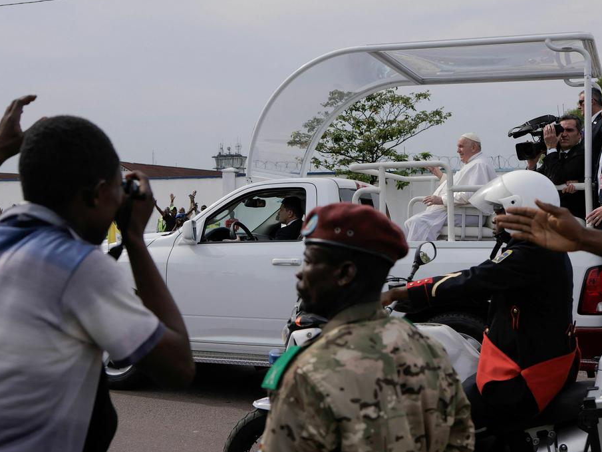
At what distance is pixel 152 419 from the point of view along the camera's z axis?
6.30m

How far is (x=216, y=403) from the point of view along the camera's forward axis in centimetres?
684

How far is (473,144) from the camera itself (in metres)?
7.56

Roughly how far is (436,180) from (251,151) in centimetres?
195

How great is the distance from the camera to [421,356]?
1.83 metres

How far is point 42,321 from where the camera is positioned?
171 centimetres

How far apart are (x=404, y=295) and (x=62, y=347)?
2.03m

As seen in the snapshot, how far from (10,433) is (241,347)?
16.8ft

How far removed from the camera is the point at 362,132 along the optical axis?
1856 cm

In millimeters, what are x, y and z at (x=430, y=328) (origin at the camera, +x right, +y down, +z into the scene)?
(624, 492, 3717)

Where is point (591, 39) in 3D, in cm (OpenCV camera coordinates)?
(232, -149, 618)

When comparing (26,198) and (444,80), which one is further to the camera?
(444,80)

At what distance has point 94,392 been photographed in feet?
5.95

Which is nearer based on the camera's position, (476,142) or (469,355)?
(469,355)

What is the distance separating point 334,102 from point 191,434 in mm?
4019

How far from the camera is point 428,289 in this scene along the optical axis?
350cm

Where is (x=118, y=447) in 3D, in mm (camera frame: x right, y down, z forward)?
(-1322, 1601, 5604)

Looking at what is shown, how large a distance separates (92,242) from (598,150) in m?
5.70

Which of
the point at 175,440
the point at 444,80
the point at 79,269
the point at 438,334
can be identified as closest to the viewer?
the point at 79,269

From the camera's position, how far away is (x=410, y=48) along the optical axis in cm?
695

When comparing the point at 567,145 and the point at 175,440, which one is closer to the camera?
the point at 175,440

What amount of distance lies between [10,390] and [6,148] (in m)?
0.96

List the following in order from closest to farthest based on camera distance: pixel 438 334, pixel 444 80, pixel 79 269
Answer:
pixel 79 269 < pixel 438 334 < pixel 444 80
